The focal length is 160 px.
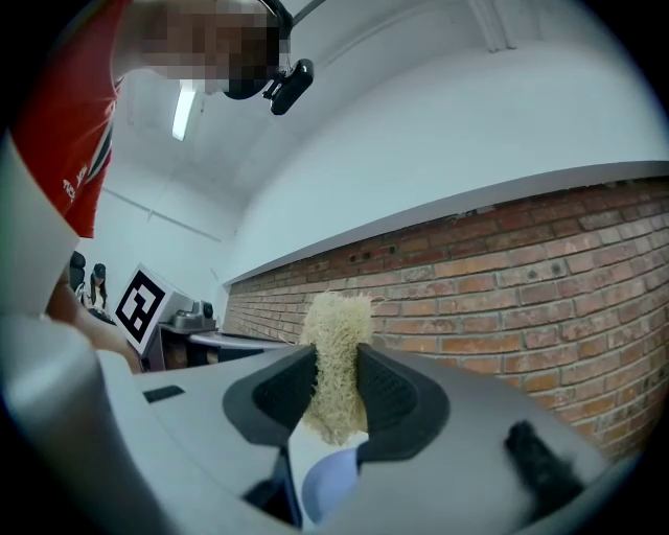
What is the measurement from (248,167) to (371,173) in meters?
2.489

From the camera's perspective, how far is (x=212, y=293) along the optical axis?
206.7 centimetres

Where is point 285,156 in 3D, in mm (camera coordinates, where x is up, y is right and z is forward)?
(1620, -734, 1968)

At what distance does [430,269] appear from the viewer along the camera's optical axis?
493 millimetres

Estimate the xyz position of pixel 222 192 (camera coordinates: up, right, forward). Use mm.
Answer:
(1381, -2111, 2393)

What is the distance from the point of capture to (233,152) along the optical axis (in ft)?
6.055

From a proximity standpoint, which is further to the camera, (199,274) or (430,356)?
(199,274)

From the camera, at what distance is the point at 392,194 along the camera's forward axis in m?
0.524

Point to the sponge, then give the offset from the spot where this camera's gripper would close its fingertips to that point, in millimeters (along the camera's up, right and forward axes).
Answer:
[338, 334], offset (7, 8, -5)

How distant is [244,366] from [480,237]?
0.629m

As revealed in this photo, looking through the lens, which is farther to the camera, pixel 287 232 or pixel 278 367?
pixel 287 232

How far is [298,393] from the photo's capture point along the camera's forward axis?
80mm

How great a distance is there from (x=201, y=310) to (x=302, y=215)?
2.825 feet

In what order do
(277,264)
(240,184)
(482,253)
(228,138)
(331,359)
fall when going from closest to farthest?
1. (331,359)
2. (482,253)
3. (277,264)
4. (228,138)
5. (240,184)

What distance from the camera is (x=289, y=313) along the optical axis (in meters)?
0.947

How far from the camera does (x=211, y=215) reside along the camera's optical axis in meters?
2.223

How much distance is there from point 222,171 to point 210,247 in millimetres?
1338

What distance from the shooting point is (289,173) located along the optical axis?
4.905 ft
